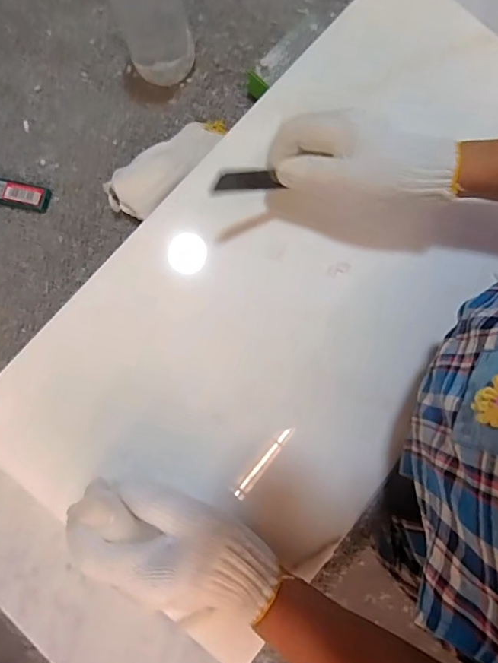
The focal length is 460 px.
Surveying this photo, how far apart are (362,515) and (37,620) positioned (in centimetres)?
28.1

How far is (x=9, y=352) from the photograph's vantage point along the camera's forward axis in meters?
0.439

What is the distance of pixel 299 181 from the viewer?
0.360 meters

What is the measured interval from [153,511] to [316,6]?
1.779 ft

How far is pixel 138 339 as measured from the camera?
15.56 inches

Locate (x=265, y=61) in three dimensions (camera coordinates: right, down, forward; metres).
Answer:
(0.016, -0.266, 0.440)

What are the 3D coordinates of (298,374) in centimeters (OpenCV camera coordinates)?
(4.3, 3.7, 40.6)

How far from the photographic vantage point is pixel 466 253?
1.388 feet

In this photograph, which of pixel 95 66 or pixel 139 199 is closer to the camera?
pixel 139 199

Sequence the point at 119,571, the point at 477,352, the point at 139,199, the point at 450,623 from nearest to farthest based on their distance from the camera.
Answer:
the point at 450,623, the point at 477,352, the point at 119,571, the point at 139,199

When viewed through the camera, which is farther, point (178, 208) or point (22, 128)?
point (22, 128)

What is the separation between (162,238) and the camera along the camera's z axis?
15.80 inches

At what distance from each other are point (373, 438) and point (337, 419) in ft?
0.115

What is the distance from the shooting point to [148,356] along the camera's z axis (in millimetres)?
396

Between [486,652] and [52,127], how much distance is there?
21.28 inches

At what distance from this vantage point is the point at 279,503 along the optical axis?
395 millimetres

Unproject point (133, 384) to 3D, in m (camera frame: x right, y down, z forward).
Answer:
(-0.097, 0.044, 0.392)

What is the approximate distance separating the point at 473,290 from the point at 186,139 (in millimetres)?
309

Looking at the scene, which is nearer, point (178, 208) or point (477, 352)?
point (477, 352)

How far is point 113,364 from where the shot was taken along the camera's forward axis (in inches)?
15.41

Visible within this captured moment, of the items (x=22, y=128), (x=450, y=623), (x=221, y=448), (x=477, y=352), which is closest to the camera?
(x=450, y=623)

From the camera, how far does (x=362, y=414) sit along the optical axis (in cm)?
40.9

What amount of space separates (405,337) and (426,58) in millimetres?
282
